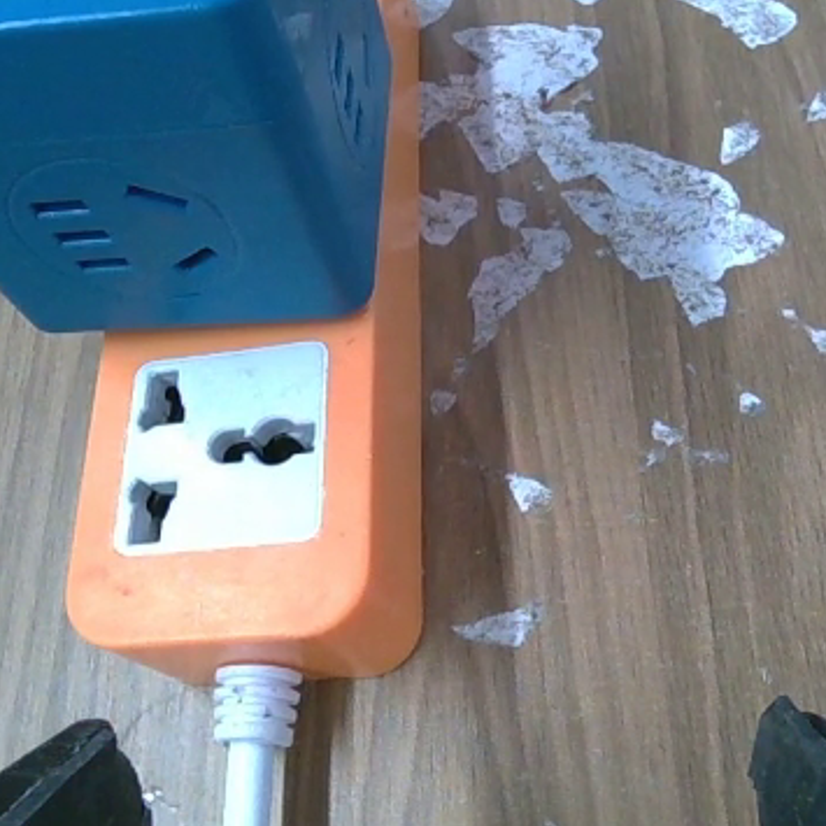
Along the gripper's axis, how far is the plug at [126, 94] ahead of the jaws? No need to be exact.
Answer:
Roughly 0.04 meters
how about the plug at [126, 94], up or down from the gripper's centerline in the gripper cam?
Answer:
Up
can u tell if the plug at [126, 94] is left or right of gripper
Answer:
Left
